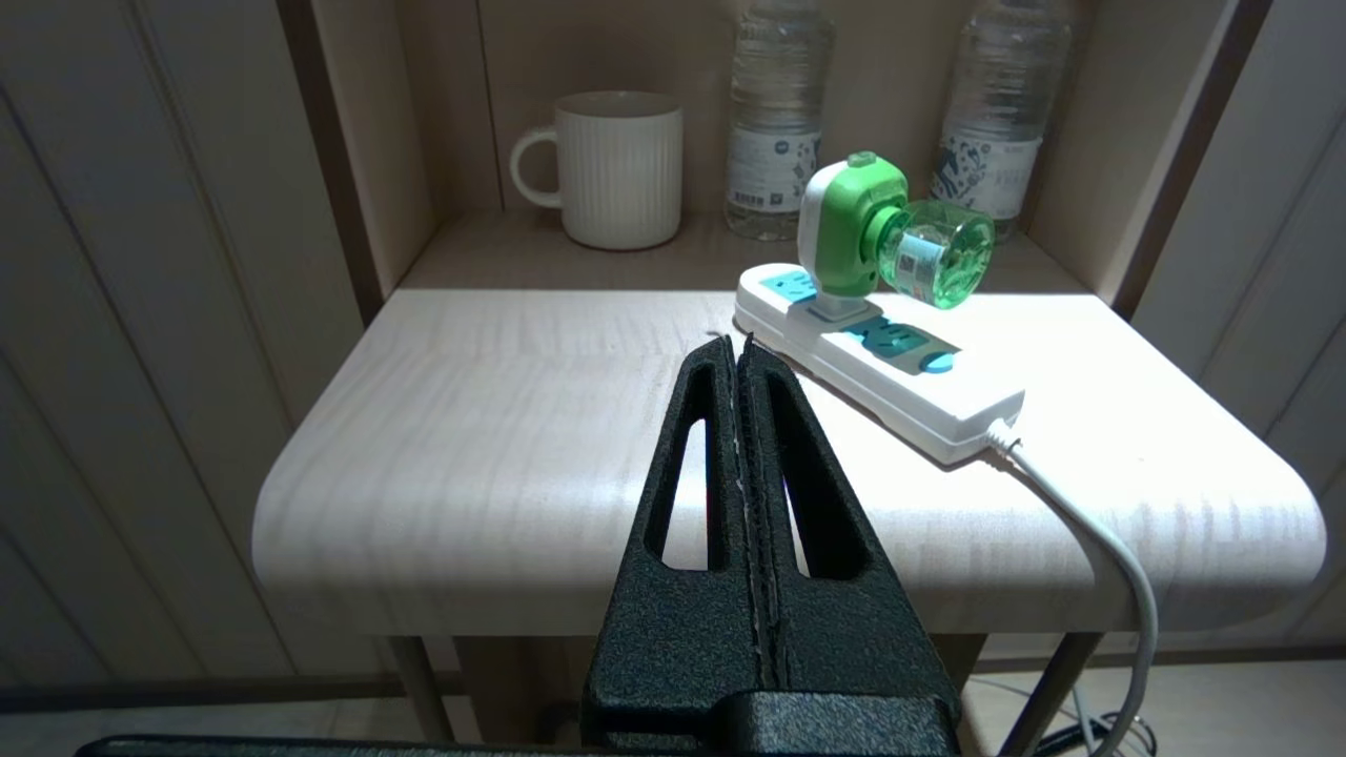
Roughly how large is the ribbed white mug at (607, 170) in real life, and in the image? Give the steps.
Physical size ~ 12.9 cm
Edge pixels: (510, 170), (681, 170)
Size in the image = 681 - 510 = 171 px
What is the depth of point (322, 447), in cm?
31.7
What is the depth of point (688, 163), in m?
0.55
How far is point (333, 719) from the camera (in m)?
1.01
